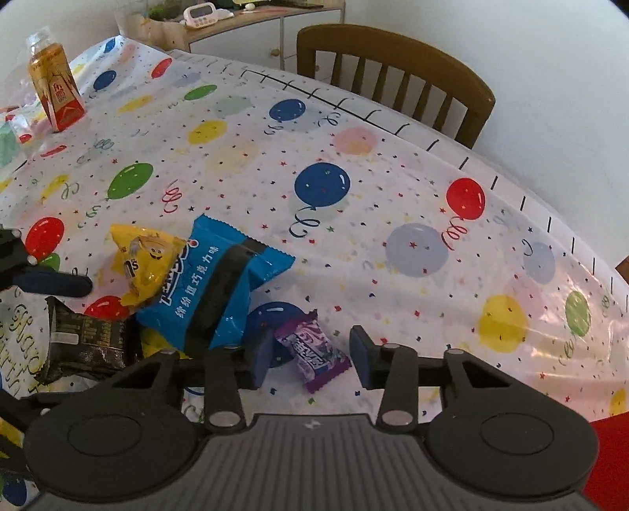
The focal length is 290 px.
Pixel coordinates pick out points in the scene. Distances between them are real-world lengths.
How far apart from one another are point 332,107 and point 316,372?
0.888 feet

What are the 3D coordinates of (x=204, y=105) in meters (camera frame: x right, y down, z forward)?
(-0.126, -0.186, 0.297)

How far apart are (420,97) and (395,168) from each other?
0.397 meters

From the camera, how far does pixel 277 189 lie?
0.735 feet

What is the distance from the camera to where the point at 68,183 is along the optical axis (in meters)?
0.228

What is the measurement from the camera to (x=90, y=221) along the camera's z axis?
0.663ft

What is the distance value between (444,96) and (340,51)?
24.0cm

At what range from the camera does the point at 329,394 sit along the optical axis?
14.7cm

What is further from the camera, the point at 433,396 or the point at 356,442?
the point at 433,396

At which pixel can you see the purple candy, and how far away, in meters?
(313, 355), 0.152 meters

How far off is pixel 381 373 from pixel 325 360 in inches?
2.69

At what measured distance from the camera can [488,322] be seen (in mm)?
171

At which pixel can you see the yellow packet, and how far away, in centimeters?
(146,263), 14.5 centimeters

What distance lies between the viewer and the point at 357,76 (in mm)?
558

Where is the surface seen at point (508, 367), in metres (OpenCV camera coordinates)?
(0.130, 0.070, 0.153)

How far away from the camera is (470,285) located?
0.608 ft

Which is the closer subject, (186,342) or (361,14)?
(186,342)

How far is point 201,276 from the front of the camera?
0.145 metres

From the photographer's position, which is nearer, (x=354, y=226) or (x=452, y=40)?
(x=354, y=226)
